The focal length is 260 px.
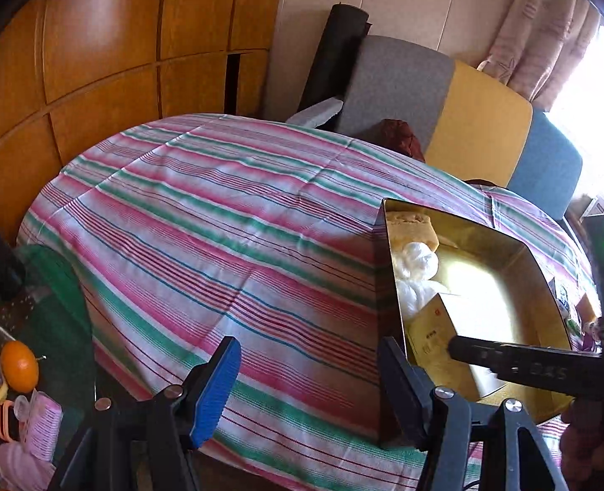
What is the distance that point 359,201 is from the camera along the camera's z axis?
0.377m

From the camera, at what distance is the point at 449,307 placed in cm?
17.6

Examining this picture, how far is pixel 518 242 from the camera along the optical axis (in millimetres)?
306

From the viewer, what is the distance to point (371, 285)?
27.1cm

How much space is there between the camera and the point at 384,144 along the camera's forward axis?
2.879 ft

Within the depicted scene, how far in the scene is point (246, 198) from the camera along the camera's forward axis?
0.350m

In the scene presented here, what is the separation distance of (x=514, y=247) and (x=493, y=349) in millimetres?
301

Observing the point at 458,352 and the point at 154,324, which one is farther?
the point at 154,324

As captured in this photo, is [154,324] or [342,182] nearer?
[154,324]

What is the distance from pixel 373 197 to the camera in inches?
15.39

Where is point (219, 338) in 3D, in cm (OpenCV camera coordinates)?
(-7.2, 7.8, 20.2)

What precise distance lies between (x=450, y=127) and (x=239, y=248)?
949 mm

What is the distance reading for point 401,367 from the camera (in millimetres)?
85

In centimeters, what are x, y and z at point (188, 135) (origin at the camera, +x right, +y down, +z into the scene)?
(-24.7, -24.7, 49.4)

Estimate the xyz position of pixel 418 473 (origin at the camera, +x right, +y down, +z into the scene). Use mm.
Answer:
(96, 184, 132)

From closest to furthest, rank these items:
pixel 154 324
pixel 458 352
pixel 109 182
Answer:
pixel 458 352
pixel 154 324
pixel 109 182

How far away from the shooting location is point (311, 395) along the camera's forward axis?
17.9 cm

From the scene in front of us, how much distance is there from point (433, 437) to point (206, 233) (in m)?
0.292

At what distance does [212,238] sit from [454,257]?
0.326m

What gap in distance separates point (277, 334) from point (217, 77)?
1.053 metres

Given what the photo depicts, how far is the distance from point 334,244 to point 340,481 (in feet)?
0.824

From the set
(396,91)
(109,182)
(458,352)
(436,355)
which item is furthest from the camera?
(396,91)

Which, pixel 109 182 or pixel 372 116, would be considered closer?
pixel 109 182
